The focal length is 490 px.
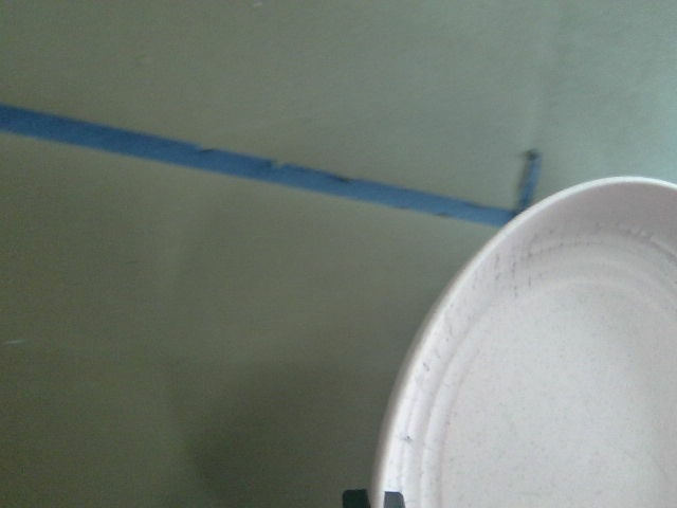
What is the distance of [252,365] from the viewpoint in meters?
0.204

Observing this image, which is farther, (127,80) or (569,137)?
(569,137)

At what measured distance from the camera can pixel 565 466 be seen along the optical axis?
20.1cm

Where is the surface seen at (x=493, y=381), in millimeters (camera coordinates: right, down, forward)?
(60, 49, 192)

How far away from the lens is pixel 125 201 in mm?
189

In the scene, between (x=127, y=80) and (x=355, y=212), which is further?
(x=355, y=212)

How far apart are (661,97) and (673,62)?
24mm

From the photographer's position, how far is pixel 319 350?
21.3 cm

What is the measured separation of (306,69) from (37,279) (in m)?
0.136

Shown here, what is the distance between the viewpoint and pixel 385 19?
0.738 feet

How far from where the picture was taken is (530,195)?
25.1 cm

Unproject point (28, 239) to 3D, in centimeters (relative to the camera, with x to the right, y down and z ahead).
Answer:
(-11.2, -0.6, 17.6)

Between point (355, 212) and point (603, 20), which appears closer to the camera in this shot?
point (355, 212)

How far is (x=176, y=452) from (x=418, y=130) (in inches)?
6.85

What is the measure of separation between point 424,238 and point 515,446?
9.6cm

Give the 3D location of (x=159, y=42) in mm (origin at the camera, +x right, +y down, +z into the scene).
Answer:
(-71, -85, 195)

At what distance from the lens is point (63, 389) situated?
0.181m

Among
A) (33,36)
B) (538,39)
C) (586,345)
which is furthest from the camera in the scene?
(538,39)

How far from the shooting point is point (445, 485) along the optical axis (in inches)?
7.14

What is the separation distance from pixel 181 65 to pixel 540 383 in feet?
0.635

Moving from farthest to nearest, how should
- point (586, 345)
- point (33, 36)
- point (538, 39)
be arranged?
point (538, 39) → point (586, 345) → point (33, 36)

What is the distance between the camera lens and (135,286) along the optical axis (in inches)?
7.47

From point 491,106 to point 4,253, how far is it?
21.9cm
